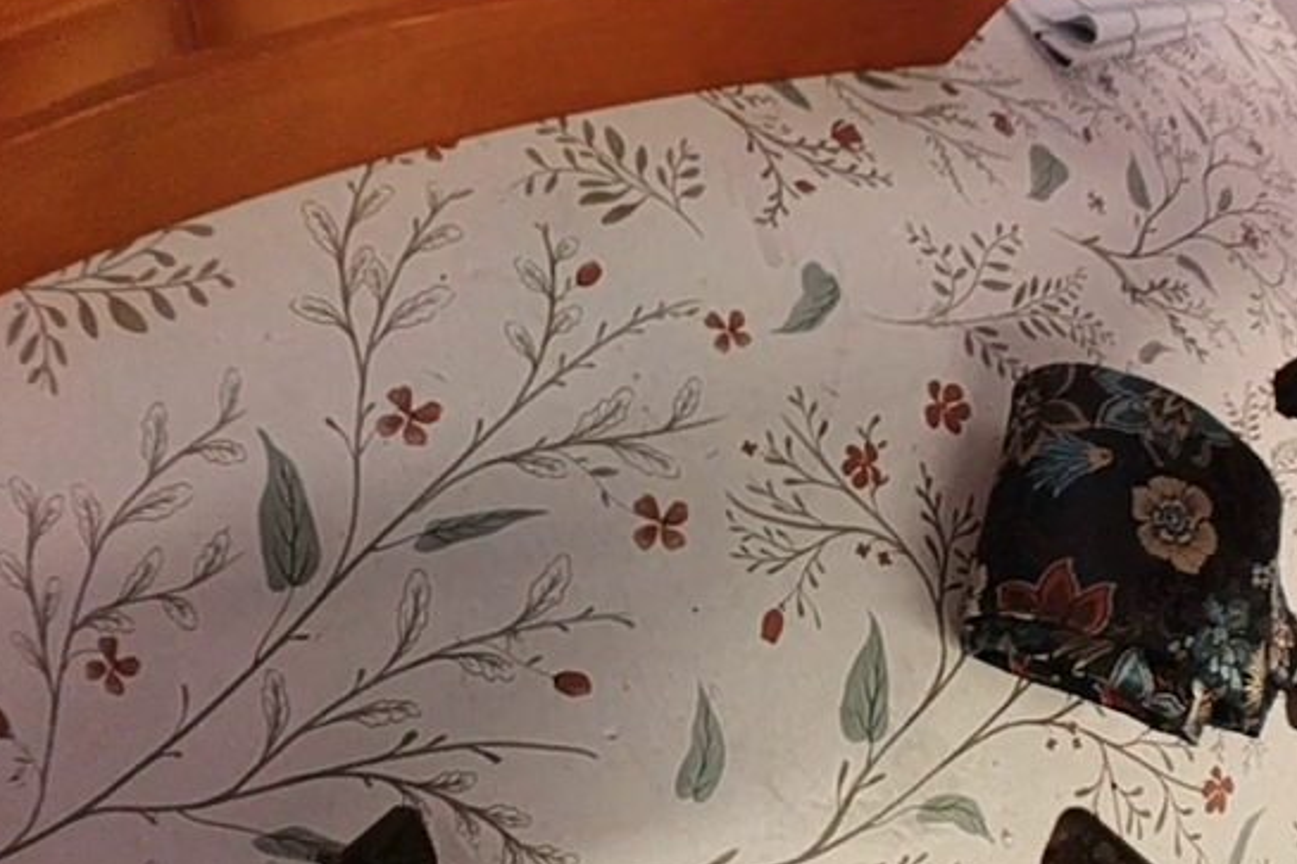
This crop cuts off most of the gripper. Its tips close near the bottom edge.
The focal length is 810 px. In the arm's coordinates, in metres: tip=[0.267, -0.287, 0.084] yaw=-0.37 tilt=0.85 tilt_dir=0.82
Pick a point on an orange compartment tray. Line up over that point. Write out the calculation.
Orange compartment tray: at (265, 41)
Spot straight below the gripper: (598, 799)
Gap right in the picture ~ -0.090 m
Gap up in the picture ~ 0.139 m
Picture right, in the arm's axes = (cos(yaw), sin(yaw)) = (cos(-0.37), sin(-0.37)) = (0.932, -0.362)
Picture up, in the arm's axes = (-sin(yaw), cos(yaw)) = (0.362, 0.932)
Move = gap right * picture right + gap up * picture up = -0.090 * (0.932, -0.362) + 0.139 * (0.362, 0.932) = (-0.034, 0.162) m
Goal = tip + move = (0.267, -0.287) + (-0.034, 0.162) = (0.233, -0.125) m
Distance to move = sqrt((-0.034)**2 + 0.162**2) = 0.166 m
Lined up before moving (within 0.02 m)? 0.166 >= 0.02, so no
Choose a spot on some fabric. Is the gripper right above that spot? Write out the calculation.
Fabric: at (1129, 591)
Spot straight below the gripper: (598, 799)
Gap right in the picture ~ 0.104 m
Gap up in the picture ~ 0.041 m
Picture right, in the arm's axes = (cos(yaw), sin(yaw)) = (cos(-0.37), sin(-0.37)) = (0.932, -0.362)
Picture up, in the arm's axes = (-sin(yaw), cos(yaw)) = (0.362, 0.932)
Move = gap right * picture right + gap up * picture up = 0.104 * (0.932, -0.362) + 0.041 * (0.362, 0.932) = (0.112, 0.001) m
Goal = tip + move = (0.267, -0.287) + (0.112, 0.001) = (0.379, -0.286) m
Distance to move = sqrt(0.112**2 + 0.001**2) = 0.112 m
Lined up (within 0.02 m)? 0.112 >= 0.02, so no
